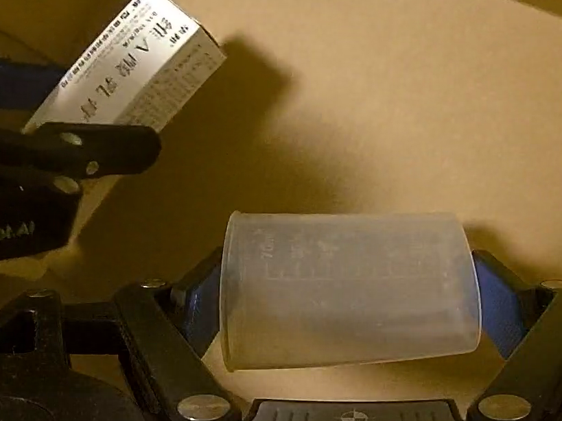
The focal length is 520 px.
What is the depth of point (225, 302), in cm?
11.3
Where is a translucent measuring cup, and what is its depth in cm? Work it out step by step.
Position in the image: (348, 286)
Endpoints: (219, 291), (479, 291)
Apparent span = 479 - 219 = 260 px
Real span: about 6.2 cm
Depth = focal length * real span / apparent span = 520 * 6.2 / 260 = 12.4 cm
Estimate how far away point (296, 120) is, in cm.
21.5
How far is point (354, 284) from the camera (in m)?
0.118
